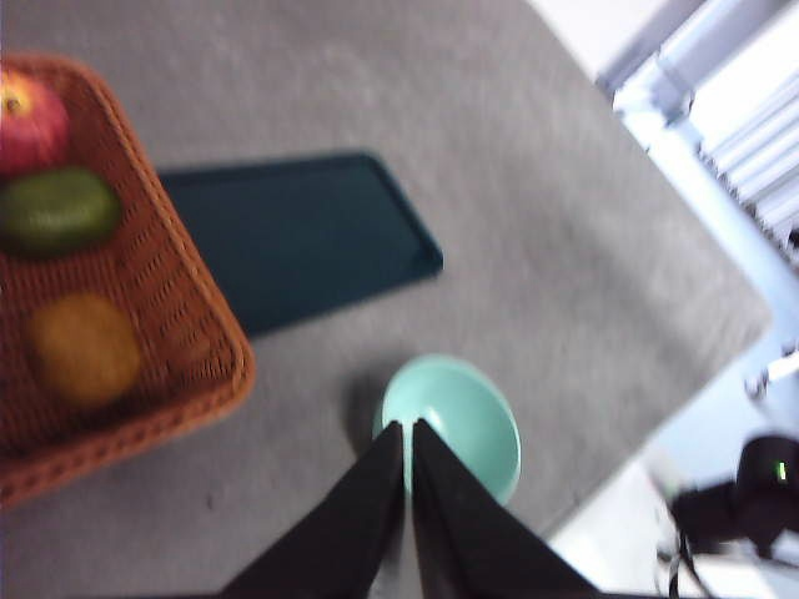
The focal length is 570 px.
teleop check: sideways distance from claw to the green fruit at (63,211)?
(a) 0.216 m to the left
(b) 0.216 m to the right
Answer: a
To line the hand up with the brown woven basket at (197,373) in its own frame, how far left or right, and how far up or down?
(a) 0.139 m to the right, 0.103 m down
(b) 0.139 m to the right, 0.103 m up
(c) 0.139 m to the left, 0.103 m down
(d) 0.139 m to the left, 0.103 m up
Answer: c
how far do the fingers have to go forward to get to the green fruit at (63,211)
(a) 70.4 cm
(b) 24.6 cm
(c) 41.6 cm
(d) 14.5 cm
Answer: b
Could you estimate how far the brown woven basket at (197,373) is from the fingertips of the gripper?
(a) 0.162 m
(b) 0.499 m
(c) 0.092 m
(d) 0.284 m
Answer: d
